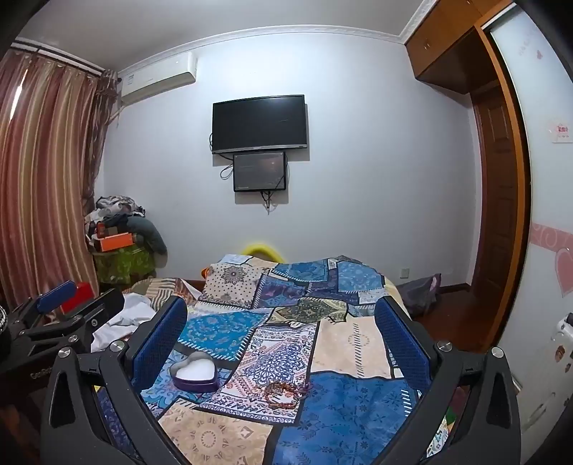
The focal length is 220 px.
The 3D distance between pixel (282, 282) and pixel (405, 177) comes to 1.38 m.
By my estimate, pixel (298, 240) is 1.73 m from the camera.
Of pixel (282, 282) and pixel (448, 173), the one sitting further away is pixel (448, 173).
Taking depth into account, pixel (448, 173) and pixel (449, 268) are 0.90 m apart.
